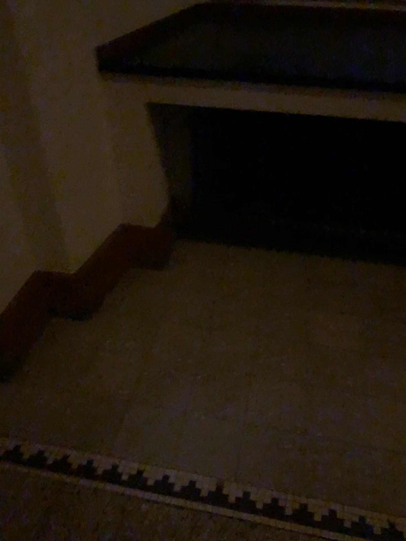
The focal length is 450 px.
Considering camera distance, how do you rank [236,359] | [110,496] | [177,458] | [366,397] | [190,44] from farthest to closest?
[190,44] → [236,359] → [366,397] → [177,458] → [110,496]

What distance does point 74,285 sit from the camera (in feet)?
5.95

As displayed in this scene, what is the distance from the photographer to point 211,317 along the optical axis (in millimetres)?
1874

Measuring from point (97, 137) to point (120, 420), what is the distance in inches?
40.3

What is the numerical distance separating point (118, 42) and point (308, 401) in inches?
57.7

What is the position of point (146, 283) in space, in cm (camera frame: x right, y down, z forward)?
(-26, 8, 204)

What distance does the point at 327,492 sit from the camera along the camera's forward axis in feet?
4.30

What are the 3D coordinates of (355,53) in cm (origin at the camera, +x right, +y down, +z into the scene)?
(75, -104, 220)

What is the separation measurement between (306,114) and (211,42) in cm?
106

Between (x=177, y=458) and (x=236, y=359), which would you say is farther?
(x=236, y=359)

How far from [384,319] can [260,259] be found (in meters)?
0.62

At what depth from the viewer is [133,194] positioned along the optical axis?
77.1 inches

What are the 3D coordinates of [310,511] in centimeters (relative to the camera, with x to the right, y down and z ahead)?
(31, 70, 127)

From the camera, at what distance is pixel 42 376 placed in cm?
163

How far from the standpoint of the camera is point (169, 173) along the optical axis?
6.72 feet

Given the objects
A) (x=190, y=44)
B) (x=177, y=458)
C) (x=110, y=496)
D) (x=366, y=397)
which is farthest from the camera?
(x=190, y=44)

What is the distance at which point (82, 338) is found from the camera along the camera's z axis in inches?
69.8

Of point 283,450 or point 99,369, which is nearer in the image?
point 283,450

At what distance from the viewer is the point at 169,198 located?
2.11 m

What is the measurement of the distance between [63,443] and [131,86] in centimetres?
126

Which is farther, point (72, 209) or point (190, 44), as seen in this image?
point (190, 44)

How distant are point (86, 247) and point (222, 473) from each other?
3.25ft

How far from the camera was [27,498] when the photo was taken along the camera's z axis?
1.29 meters
